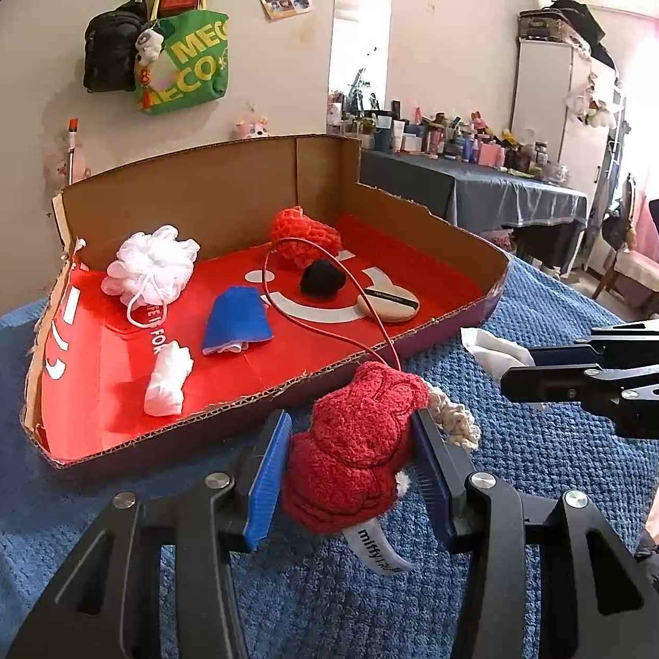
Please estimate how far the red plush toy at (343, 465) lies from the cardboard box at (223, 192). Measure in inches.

Best guess: 13.2in.

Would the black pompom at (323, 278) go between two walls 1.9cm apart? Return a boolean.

False

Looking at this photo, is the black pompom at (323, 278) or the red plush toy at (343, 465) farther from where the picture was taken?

The black pompom is further away.

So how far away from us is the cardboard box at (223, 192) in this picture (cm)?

Around 32.6cm.

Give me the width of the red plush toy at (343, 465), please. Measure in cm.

Something like 3.7cm.

